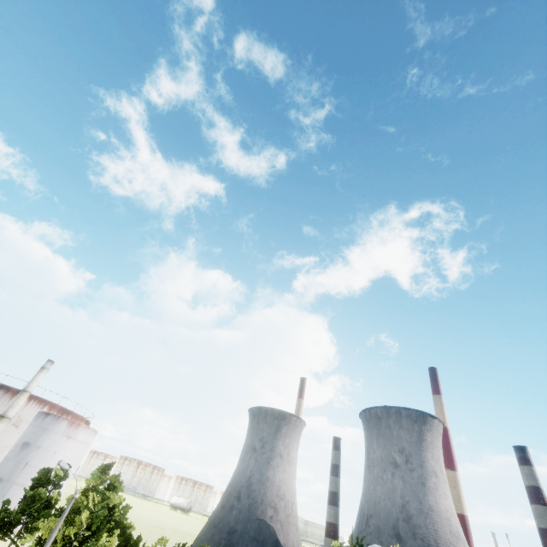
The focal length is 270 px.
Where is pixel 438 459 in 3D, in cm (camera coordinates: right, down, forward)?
(4550, 5115, 7525)

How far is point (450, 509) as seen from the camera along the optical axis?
67.5 meters

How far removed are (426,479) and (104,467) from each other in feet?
258

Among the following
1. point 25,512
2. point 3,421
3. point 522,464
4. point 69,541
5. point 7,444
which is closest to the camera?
point 69,541

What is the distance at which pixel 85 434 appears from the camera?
58.6 m

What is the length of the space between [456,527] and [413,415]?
79.1 feet

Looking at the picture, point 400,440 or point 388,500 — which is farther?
point 400,440

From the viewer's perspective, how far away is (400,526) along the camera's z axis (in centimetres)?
6369

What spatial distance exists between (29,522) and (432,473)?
8381 cm

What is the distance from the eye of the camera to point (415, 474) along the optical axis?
70.8 metres

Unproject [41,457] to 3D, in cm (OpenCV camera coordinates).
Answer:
(-4460, 3540, 5256)

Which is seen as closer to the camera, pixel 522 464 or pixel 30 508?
pixel 30 508

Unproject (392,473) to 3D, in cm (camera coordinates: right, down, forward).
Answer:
(3152, 5299, 7231)

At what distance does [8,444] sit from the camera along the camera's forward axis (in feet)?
242

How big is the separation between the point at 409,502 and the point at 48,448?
8143 cm

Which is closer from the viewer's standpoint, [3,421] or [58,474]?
[58,474]

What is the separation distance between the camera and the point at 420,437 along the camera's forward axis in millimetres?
76750

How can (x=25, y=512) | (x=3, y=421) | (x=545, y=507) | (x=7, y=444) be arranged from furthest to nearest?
(x=7, y=444) → (x=545, y=507) → (x=3, y=421) → (x=25, y=512)

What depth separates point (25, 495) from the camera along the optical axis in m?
30.3

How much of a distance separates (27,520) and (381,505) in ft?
241

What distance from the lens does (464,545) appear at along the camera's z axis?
62.8m

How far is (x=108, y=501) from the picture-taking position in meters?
24.1

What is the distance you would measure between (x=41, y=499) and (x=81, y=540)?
1011 centimetres
